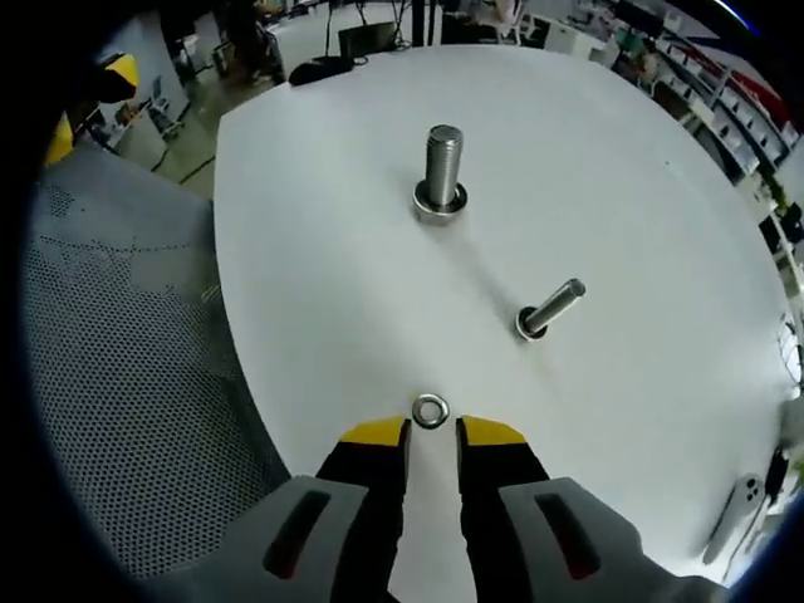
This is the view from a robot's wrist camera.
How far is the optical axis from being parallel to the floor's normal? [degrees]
22
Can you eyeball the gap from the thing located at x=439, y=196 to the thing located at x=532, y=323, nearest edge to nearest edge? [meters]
0.072
